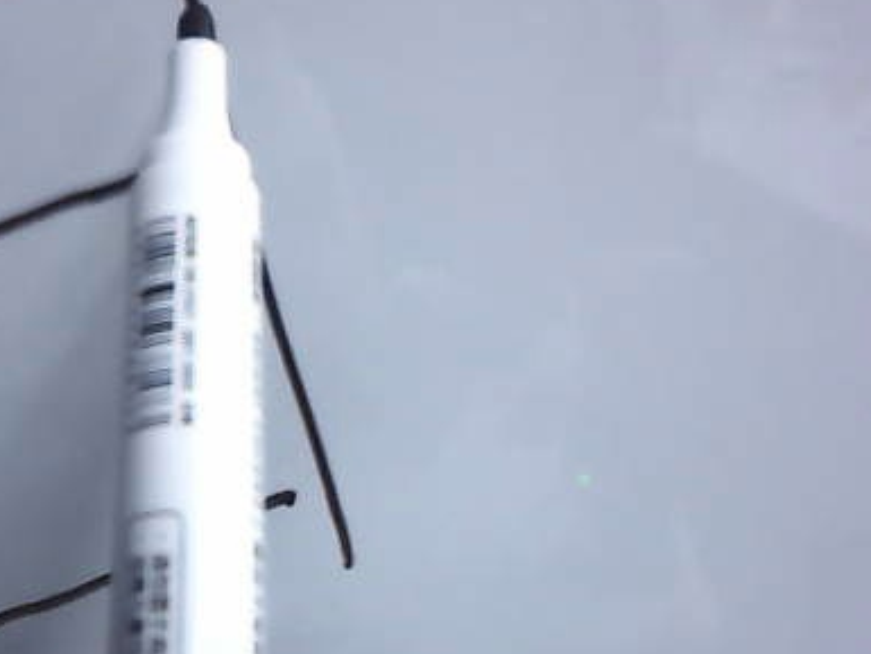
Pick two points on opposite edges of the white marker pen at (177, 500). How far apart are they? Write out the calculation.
True size ≈ 1.4 cm
Opposite edges: (122, 498), (260, 504)
Size in the image = sqrt((260 - 122)^2 + (504 - 498)^2) = 138 px
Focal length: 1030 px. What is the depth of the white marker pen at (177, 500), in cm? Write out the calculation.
Depth = focal length * true size / size in the image = 1030 * 1.4 / 138 = 10.4 cm
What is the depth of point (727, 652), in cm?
17.9
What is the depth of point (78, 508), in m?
0.182
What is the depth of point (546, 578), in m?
0.178
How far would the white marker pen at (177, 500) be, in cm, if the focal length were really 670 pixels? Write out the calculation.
Depth = focal length * true size / size in the image = 670 * 1.4 / 138 = 6.8 cm
